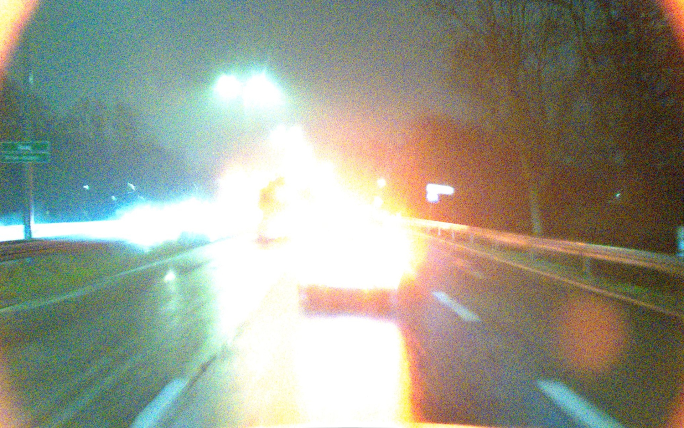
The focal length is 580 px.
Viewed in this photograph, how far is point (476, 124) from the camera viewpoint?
21.9 metres

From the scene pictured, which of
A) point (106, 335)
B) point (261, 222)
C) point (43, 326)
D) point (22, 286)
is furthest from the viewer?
point (261, 222)

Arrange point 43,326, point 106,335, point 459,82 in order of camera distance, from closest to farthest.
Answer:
point 106,335 < point 43,326 < point 459,82

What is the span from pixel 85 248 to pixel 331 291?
8215 mm

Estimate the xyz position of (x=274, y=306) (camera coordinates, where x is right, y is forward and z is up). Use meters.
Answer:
(-1.18, 9.28, -1.47)

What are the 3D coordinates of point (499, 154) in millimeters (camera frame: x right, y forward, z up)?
(11865, 45040, 4162)

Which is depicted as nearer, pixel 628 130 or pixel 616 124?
pixel 616 124

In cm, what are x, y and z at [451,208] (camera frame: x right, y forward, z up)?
(719, 3990, 12)

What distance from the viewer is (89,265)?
46.7ft

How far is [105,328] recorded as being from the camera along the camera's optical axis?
7.36 m

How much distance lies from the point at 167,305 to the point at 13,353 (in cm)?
304

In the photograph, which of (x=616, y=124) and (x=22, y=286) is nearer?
(x=22, y=286)

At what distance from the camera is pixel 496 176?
147 ft

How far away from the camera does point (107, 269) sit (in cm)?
1391

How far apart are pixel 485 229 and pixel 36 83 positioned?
884 inches

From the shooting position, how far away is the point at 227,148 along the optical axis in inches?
1660

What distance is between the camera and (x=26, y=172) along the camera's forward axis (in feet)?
40.2

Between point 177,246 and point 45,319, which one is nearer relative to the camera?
point 45,319

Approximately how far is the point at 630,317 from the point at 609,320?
0.44 metres

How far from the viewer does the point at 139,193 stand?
205ft

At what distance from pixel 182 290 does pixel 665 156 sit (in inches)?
564

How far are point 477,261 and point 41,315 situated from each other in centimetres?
1315

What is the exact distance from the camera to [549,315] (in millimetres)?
8807
